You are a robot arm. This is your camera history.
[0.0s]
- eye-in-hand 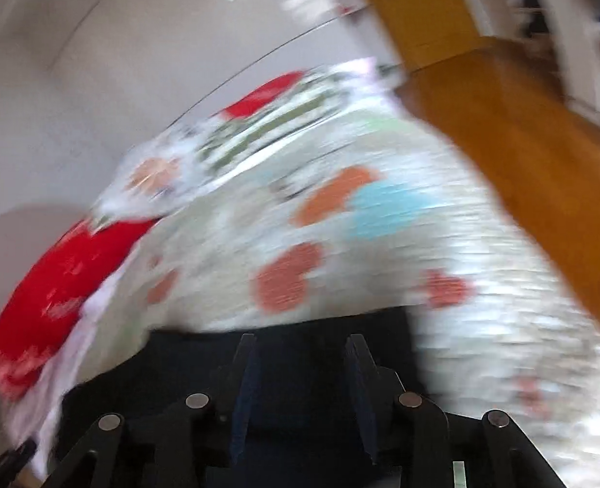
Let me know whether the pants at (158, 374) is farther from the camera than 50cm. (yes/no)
no
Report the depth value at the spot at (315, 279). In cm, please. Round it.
~29cm
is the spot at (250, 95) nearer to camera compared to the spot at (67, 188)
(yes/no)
yes
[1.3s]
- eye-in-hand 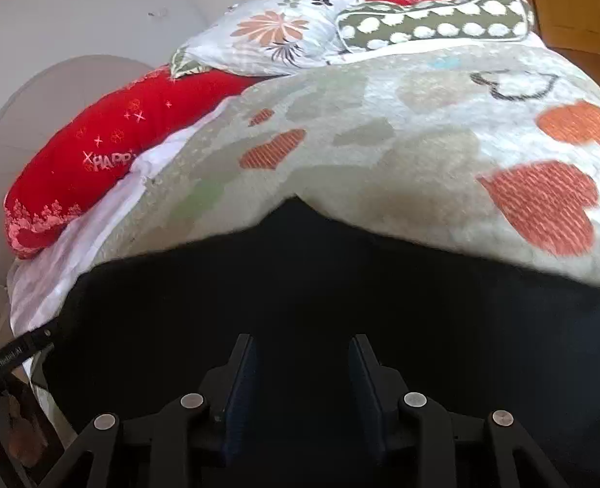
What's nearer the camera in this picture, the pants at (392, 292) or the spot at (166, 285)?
the pants at (392, 292)
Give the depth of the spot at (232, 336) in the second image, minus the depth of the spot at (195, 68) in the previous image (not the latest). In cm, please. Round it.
-167cm
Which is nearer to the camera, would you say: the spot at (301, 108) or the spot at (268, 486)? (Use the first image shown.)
the spot at (268, 486)
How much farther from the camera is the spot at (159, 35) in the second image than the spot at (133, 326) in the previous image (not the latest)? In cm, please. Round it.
109cm
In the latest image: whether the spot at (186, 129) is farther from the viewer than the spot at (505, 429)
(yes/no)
yes
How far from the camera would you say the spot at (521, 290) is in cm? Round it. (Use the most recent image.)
~12cm
